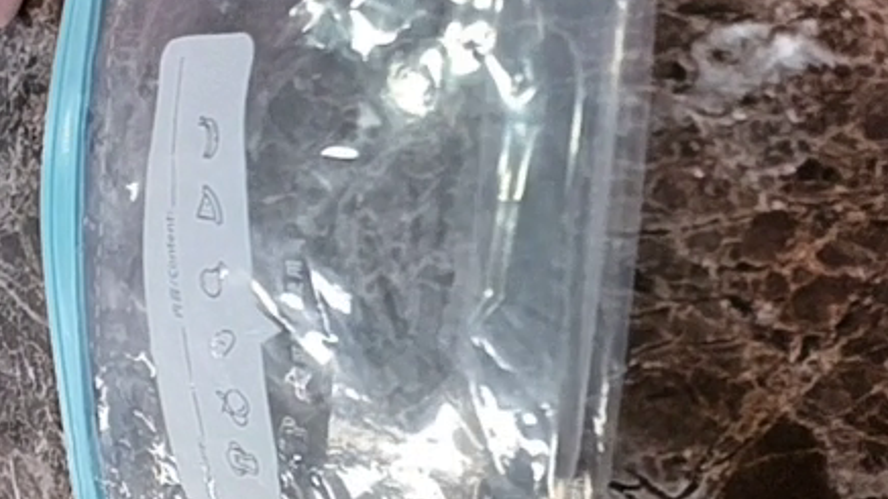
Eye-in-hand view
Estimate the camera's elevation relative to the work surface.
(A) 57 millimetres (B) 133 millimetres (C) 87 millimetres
C
